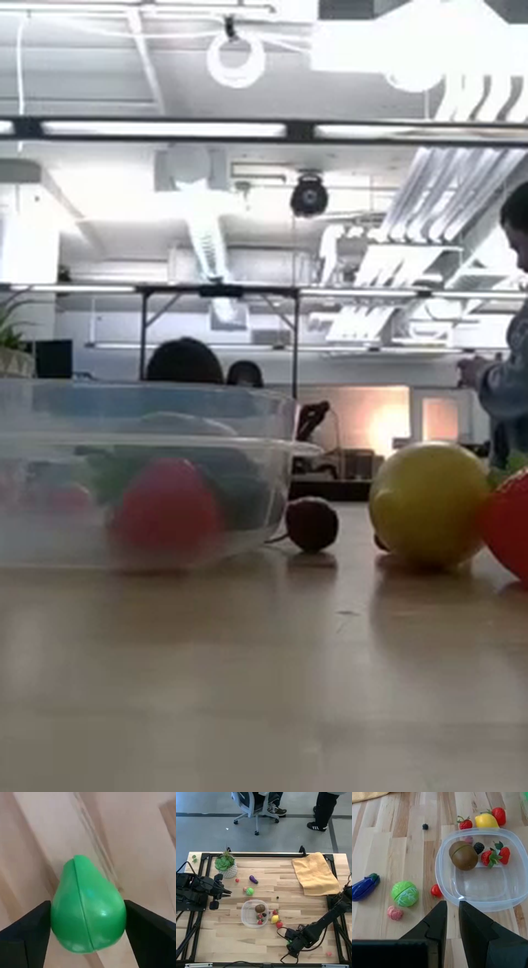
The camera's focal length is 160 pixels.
Prompt: The surface at (89,893) is how far from the camera? Reply in plain English.
Response: It's 87 millimeters away.

Prompt: The surface at (159,881) — depth? Reply in plain English.
Response: Looks like 124 millimeters.

Prompt: which is deeper the green pear near (86,911) or the surface at (129,825)
Reply in plain English.
Response: My answer is the surface at (129,825).

